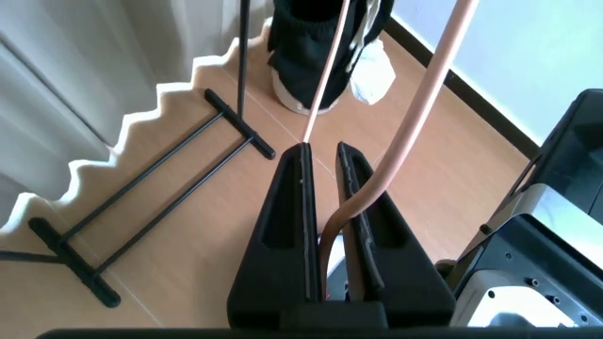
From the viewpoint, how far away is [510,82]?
1.329 metres

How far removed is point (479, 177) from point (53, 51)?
1632 millimetres

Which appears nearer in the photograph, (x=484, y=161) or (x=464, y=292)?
(x=464, y=292)

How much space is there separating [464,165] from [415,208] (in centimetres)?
35.9

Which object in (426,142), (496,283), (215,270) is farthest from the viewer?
(426,142)

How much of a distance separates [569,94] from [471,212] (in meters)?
0.600

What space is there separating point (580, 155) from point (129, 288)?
1.203m

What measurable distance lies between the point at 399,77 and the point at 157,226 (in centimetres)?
129.7

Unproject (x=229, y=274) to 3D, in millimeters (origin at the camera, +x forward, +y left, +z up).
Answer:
(1082, 252, -372)

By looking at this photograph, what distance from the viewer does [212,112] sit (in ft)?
4.191

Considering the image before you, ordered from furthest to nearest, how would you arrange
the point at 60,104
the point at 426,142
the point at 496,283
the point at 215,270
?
the point at 426,142 → the point at 215,270 → the point at 60,104 → the point at 496,283

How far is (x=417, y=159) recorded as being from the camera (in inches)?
55.32

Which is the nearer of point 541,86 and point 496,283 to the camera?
point 496,283

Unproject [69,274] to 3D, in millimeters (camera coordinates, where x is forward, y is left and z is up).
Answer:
(996, 768, -347)

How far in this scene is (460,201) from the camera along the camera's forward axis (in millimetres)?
1367

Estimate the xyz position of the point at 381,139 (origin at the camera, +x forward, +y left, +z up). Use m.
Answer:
(1.396, -0.371, 0.140)

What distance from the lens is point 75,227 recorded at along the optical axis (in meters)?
1.027

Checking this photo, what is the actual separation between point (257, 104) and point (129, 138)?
0.532 m

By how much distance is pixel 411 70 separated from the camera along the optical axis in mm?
1564

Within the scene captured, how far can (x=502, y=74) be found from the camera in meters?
1.329

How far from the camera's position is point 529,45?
46.49 inches

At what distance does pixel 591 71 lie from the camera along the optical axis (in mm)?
1098
